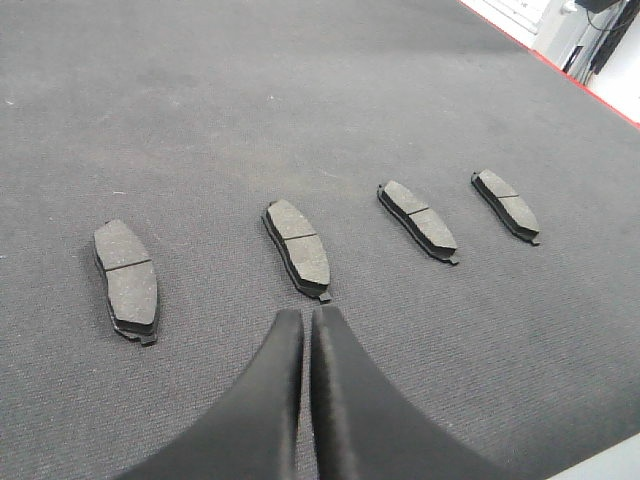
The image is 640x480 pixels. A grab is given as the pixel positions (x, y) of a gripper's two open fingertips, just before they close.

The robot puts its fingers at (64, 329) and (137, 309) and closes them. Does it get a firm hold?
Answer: No

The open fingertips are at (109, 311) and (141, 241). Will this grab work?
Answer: No

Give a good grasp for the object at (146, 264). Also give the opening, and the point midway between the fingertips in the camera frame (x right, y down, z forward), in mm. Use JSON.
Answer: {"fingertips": [[86, 287], [166, 269]], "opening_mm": 56, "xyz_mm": [-131, 43, 359]}

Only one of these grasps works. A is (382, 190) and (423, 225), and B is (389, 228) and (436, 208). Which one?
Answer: B

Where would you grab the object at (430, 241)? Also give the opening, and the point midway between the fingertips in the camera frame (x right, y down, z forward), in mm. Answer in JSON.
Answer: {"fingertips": [[378, 217], [449, 221]], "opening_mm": 77, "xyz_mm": [106, 0, 487]}

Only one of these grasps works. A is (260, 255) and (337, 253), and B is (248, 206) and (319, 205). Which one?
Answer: A

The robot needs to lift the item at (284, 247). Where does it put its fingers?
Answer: [[267, 252], [326, 243]]

